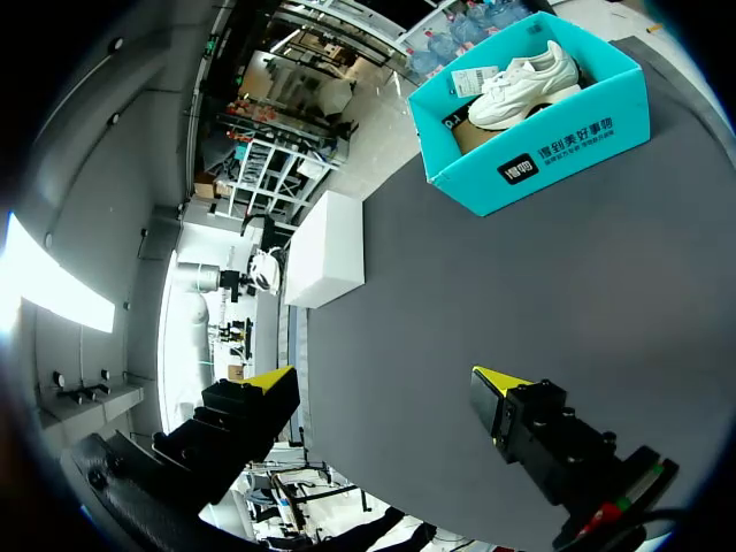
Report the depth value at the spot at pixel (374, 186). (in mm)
2371
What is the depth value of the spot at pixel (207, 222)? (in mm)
3767
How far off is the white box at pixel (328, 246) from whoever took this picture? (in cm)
67.8
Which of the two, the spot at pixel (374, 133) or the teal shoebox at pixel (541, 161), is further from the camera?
spot at pixel (374, 133)
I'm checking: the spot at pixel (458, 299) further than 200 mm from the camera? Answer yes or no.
yes
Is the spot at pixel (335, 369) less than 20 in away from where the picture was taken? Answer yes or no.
no
